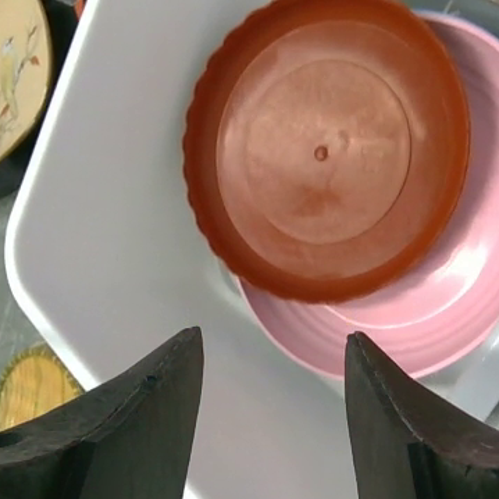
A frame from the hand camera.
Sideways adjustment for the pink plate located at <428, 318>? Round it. Right: 0.08 m
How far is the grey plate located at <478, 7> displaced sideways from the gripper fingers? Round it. Right: 0.10 m
